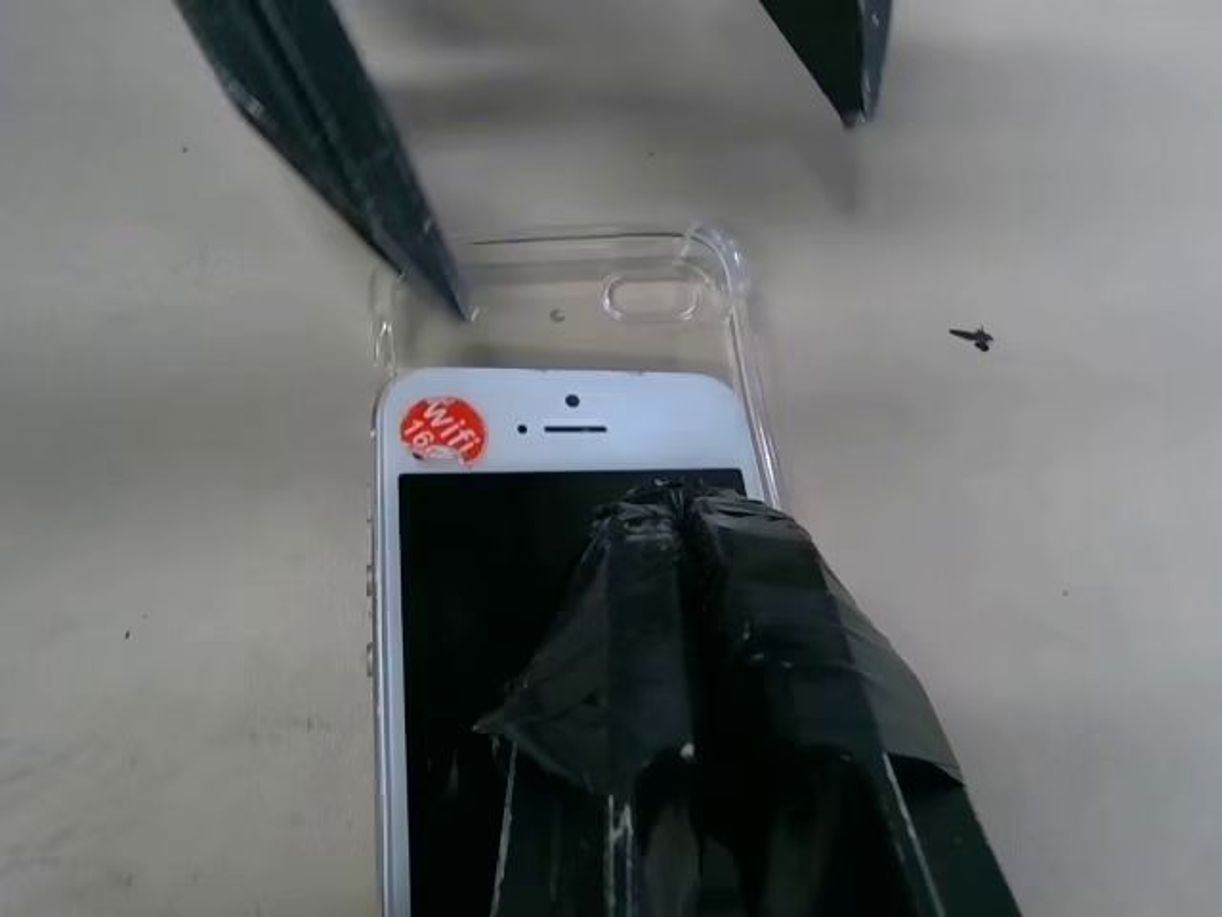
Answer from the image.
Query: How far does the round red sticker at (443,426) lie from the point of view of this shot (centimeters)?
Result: About 10.2 cm.
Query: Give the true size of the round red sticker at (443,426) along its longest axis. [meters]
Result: Probably 0.012 m.
